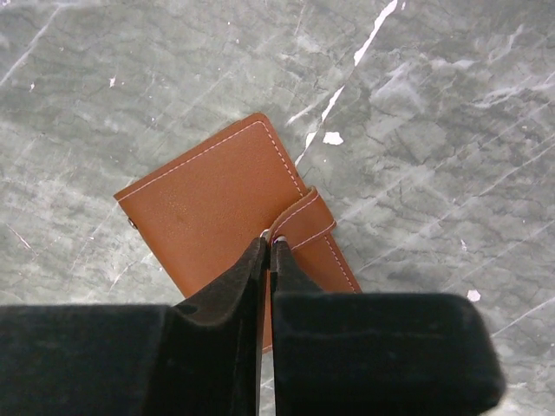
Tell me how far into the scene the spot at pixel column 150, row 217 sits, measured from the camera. Roughly 17.1 centimeters.
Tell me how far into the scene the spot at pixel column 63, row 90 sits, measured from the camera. Roughly 15.7 centimeters.
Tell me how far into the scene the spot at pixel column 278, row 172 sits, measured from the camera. Roughly 16.2 centimeters.
